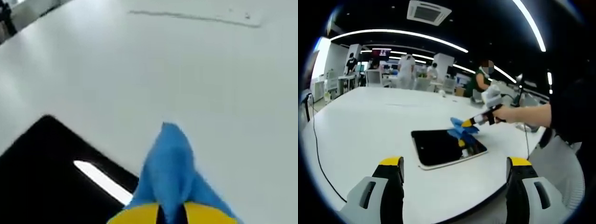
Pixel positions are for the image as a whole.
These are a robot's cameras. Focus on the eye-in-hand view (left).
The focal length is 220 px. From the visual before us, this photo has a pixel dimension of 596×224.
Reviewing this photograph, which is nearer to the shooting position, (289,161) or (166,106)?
(289,161)

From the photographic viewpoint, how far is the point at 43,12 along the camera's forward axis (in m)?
4.079

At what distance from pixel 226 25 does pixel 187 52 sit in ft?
0.343

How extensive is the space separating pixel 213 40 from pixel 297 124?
0.591 ft

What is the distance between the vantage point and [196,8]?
1.329 feet

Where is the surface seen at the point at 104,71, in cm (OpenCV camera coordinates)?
(-6.3, -5.6, 30.3)

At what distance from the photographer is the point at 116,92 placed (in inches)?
10.24

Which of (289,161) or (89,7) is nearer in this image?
(289,161)

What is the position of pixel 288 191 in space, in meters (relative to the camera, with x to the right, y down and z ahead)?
(0.101, 0.059, 0.132)

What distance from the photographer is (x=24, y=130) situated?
25.3 centimetres

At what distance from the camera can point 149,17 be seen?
0.421 m

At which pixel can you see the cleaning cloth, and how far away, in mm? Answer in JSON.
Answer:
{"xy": [171, 169], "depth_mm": 120}

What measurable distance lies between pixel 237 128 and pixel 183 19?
0.270 m

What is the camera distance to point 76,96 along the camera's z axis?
0.901 feet

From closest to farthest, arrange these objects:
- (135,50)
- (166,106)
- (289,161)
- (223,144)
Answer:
(289,161) → (223,144) → (166,106) → (135,50)

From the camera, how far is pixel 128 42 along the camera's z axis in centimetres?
35.3

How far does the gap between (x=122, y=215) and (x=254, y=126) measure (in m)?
0.142

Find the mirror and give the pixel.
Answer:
(48, 195)

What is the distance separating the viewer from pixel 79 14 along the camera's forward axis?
0.586m
